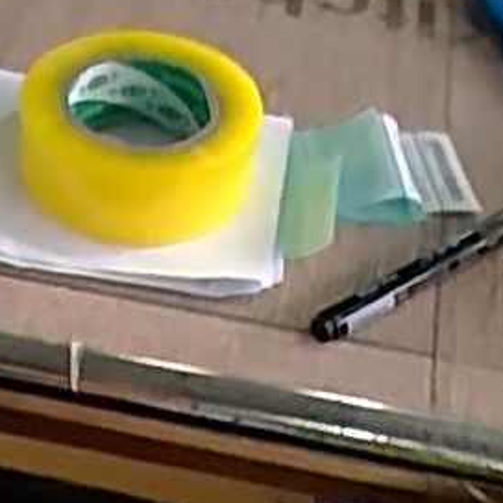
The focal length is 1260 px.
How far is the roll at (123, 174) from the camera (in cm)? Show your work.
Edge pixels: (17, 128), (261, 128)
Physical span ~ 13.0 cm
Apparent span = 261 - 17 = 244 px
Depth = focal length * physical span / apparent span = 1260 * 13.0 / 244 = 67.1 cm
